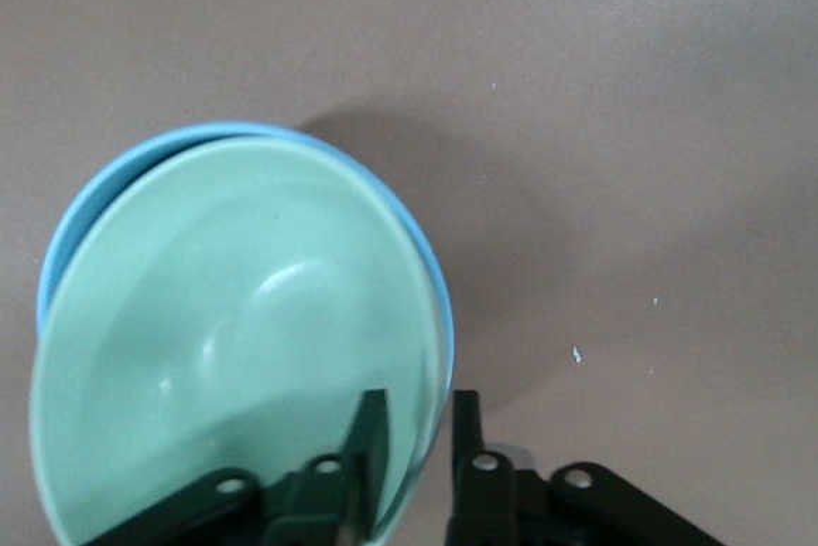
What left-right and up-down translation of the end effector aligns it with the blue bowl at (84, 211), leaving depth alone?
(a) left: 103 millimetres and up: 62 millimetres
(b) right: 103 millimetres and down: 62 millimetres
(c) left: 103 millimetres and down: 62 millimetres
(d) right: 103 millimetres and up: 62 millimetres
(a) left: 103 millimetres and up: 62 millimetres

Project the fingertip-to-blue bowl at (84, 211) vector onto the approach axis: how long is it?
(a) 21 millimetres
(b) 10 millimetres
(b) 10 millimetres

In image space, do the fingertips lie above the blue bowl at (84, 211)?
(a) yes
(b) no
(b) no

